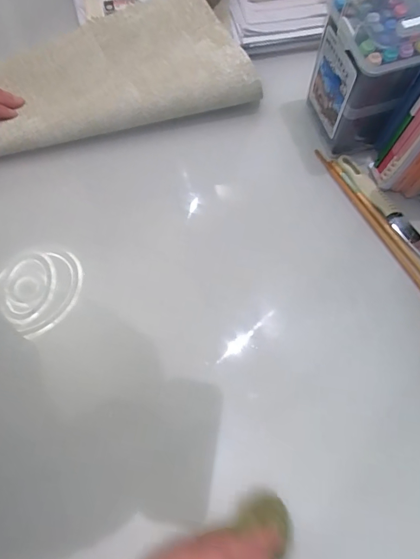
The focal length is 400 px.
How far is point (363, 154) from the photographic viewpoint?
0.573 m

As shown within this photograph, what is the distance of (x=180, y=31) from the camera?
56.5 centimetres

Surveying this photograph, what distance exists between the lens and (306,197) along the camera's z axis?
0.548 meters

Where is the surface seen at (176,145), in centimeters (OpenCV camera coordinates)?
(-4.6, -17.9, 54.9)

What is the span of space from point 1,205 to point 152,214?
20.5cm

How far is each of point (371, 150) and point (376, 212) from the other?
0.102m

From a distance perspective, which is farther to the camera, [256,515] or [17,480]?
[17,480]

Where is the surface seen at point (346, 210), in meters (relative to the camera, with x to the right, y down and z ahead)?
(0.177, -0.089, 0.538)

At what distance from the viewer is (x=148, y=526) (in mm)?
380

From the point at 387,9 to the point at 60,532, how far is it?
636 millimetres

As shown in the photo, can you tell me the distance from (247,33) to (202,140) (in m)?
0.186

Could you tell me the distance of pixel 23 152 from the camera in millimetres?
533

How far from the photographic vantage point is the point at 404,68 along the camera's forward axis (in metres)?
0.439

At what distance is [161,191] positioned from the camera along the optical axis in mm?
554

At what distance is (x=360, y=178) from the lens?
1.777ft

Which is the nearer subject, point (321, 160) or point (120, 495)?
point (120, 495)

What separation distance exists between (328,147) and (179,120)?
0.206 m

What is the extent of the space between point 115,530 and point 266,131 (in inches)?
20.31

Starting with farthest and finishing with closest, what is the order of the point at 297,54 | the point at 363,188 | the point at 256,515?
the point at 297,54 > the point at 363,188 > the point at 256,515

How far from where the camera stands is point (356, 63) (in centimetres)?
44.1

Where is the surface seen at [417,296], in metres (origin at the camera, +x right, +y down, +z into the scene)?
(0.250, 0.022, 0.495)

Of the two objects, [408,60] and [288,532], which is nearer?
[288,532]

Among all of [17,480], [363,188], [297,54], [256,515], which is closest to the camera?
[256,515]
